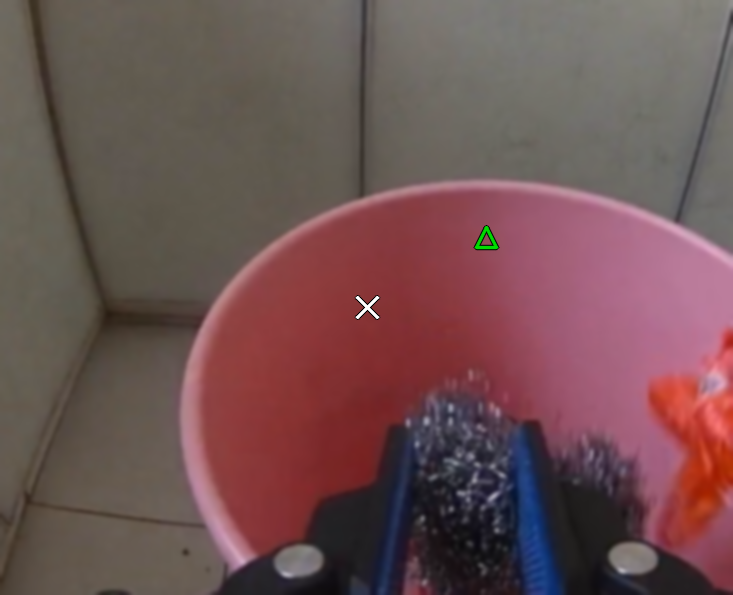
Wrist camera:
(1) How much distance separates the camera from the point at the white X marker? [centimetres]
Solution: 28.1
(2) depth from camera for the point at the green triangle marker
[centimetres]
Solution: 28.1
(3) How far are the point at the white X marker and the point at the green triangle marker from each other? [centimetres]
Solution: 6.3
